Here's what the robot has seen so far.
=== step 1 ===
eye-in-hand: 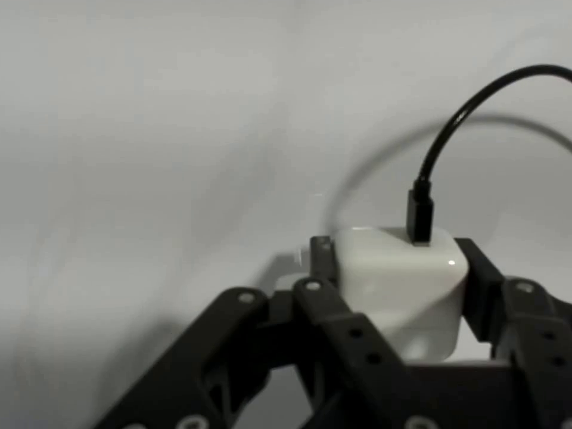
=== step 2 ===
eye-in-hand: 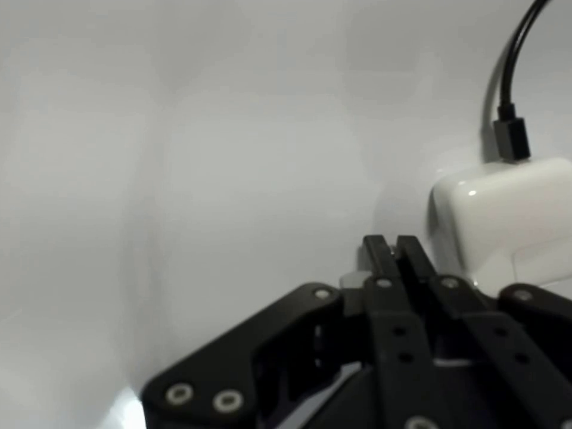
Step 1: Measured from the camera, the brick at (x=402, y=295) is 14.1 cm away.
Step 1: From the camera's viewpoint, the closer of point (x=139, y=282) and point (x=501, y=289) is point (x=501, y=289).
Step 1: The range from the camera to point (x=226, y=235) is 18.7 cm.
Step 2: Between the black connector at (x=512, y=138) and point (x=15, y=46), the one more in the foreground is the black connector at (x=512, y=138).
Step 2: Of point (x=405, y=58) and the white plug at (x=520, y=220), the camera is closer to the white plug at (x=520, y=220).
